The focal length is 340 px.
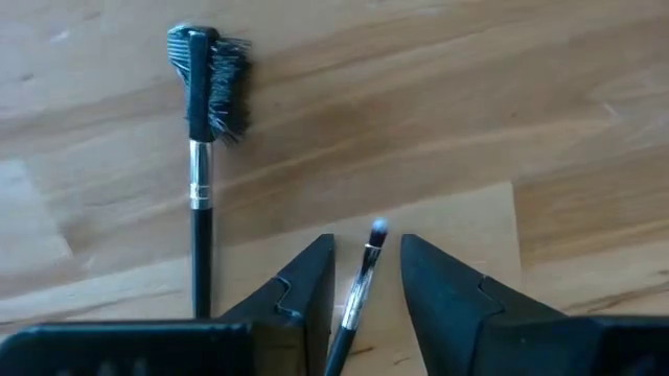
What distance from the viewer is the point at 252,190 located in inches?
4.05

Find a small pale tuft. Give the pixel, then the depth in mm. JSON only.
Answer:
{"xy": [379, 225], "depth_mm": 106}

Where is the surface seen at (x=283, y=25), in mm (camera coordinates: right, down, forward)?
(-15, -43, 90)

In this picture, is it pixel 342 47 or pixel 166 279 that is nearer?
pixel 342 47

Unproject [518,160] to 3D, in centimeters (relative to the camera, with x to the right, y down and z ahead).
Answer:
(5.2, -0.9, 9.9)

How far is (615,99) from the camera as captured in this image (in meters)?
0.09

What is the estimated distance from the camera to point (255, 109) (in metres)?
0.10

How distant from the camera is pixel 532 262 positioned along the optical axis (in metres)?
0.11

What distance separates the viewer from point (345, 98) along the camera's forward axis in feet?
0.31

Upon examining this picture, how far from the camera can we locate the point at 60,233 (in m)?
0.11

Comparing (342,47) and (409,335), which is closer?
(342,47)

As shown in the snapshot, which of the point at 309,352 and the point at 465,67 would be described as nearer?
the point at 309,352

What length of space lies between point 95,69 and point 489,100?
0.361 feet

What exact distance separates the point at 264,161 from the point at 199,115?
0.071ft

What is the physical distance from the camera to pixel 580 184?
10.1 cm

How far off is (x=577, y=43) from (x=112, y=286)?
0.524 feet

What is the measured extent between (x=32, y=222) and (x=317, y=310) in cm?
10.2

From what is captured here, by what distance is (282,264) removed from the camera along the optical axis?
11.0cm
